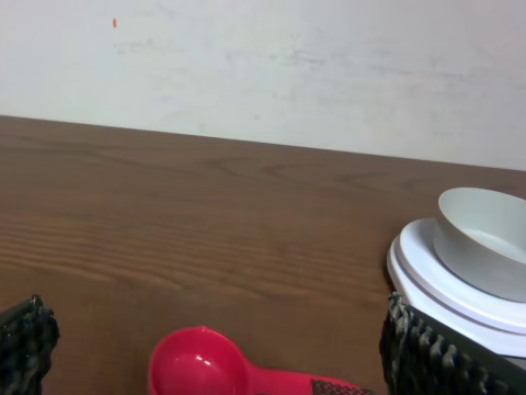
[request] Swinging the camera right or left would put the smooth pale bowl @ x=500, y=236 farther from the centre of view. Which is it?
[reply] Left
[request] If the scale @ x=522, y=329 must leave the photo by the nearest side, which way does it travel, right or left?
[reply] Right
